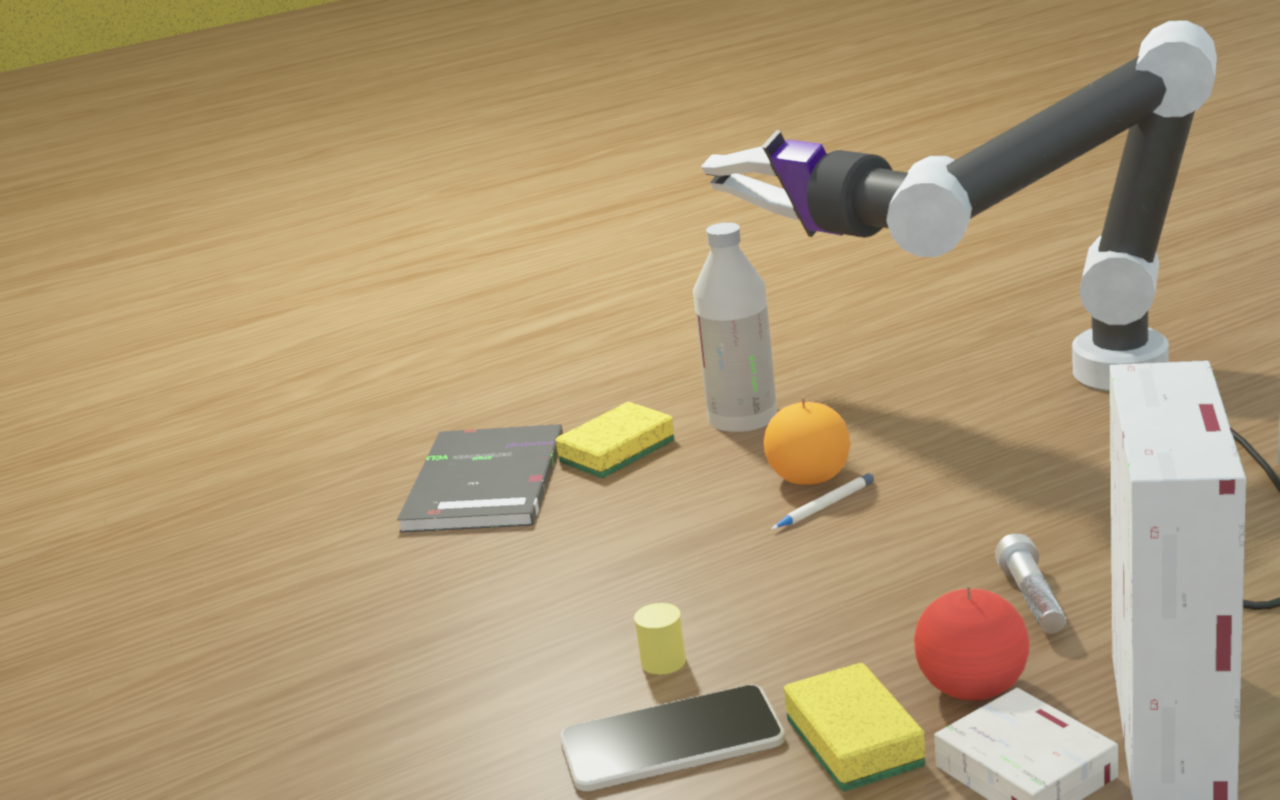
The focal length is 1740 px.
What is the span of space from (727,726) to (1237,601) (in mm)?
355

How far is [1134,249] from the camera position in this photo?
5.113 feet

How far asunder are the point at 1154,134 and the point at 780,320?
481 mm

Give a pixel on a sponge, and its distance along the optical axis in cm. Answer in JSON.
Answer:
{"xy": [854, 726], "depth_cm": 113.9}

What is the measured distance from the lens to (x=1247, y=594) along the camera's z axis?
1.275 meters

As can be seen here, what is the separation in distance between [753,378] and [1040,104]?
3.493 ft

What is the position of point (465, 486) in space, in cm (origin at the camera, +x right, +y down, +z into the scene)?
(-15.6, 7.7, 156.0)

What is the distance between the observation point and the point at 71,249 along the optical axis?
2399mm

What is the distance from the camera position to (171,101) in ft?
10.328

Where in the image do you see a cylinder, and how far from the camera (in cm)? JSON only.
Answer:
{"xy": [660, 638], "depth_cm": 125.9}

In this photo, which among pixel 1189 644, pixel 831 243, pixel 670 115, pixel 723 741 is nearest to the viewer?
pixel 1189 644

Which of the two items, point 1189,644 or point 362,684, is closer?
point 1189,644

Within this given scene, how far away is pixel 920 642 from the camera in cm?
118.4

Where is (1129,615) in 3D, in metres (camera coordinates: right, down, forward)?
(0.293, 0.129, 1.045)

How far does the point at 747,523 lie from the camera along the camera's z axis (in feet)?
4.800

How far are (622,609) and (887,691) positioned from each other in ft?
0.865

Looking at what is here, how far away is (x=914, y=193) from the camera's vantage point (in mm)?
1439

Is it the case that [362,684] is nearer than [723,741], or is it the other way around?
[723,741]

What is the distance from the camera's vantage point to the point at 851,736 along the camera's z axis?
1129 mm
